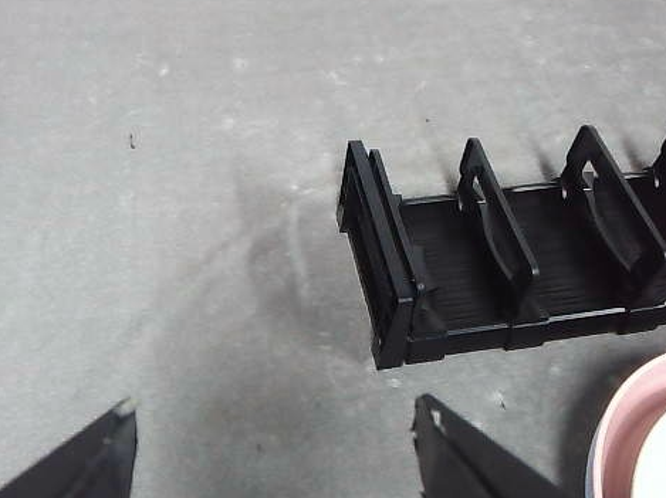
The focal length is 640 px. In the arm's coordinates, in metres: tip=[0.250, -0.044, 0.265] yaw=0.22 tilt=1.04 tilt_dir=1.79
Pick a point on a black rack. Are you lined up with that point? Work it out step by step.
Black rack: pixel (524, 271)
Spot straight below the gripper: below the image
Offset right in the image ~ 0.134 m
Offset up in the image ~ 0.167 m
Image right, in the arm's axes = (cos(yaw), sin(yaw)) = (cos(0.22), sin(0.22)) = (0.976, 0.218)
Image up, in the arm's axes = (-sin(yaw), cos(yaw)) = (-0.218, 0.976)
Move = offset right * image right + offset up * image up = 0.134 * (0.976, 0.218) + 0.167 * (-0.218, 0.976) = (0.094, 0.192) m
Target = tip + move = (0.250, -0.044) + (0.094, 0.192) = (0.344, 0.148) m
Distance to move = sqrt(0.094**2 + 0.192**2) = 0.214 m
Lined up (within 0.02 m)? 0.214 >= 0.02, so no
